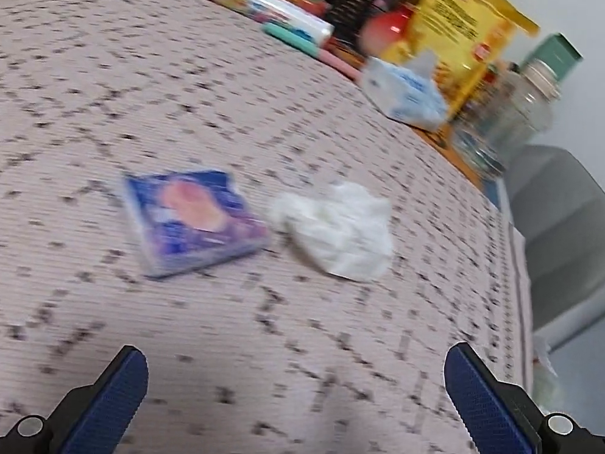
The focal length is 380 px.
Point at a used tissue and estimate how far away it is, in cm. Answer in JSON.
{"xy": [343, 231], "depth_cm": 21.5}
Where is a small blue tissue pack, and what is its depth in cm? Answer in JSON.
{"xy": [191, 220], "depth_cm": 17.6}
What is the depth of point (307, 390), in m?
0.176
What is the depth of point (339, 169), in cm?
32.6
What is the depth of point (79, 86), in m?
0.223
